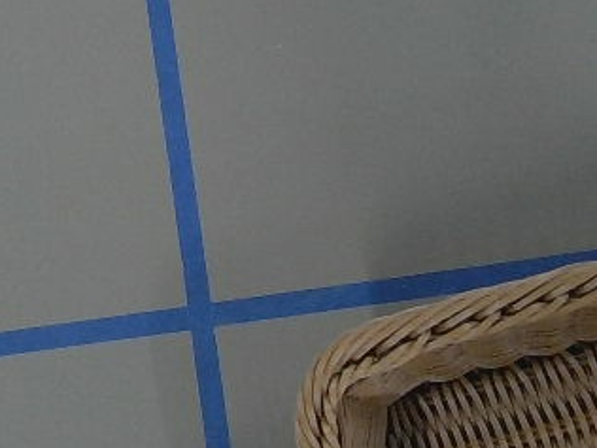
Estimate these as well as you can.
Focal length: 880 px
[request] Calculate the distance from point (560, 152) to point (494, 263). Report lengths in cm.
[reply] Looks like 5.7 centimeters.
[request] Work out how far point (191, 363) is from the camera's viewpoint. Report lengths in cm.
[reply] I'd say 37.6 centimeters.
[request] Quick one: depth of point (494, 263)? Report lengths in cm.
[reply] That's 38.8 centimeters.
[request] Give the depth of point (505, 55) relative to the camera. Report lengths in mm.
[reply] Maybe 393 millimeters.
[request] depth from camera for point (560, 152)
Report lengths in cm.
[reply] That's 39.2 centimeters.
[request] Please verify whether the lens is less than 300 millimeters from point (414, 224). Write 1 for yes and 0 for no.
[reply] 0
